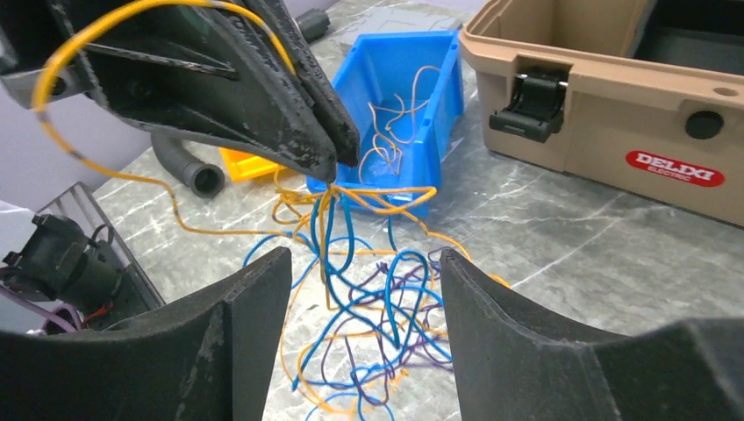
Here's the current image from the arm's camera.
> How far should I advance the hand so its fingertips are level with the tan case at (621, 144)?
206 millimetres.
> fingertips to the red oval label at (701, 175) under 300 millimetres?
No.
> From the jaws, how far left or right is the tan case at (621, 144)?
Right 243 millimetres.
